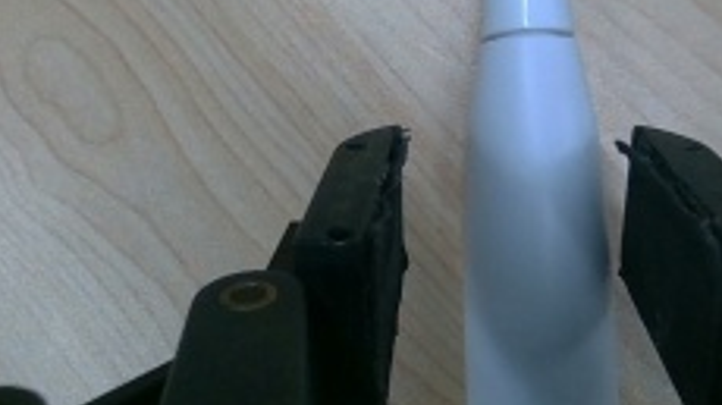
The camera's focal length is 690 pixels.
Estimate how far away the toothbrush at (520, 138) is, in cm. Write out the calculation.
Physical span ≈ 1.7 cm
Edges: (469, 140), (595, 136)
Span in the image = √((595 - 469)² + (140 - 136)²) = 126 px
Depth = focal length · physical span / span in the image = 690 · 1.7 / 126 = 9.3 cm
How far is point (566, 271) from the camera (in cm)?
8.9
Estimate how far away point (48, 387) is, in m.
0.127
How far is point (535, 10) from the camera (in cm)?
9.4
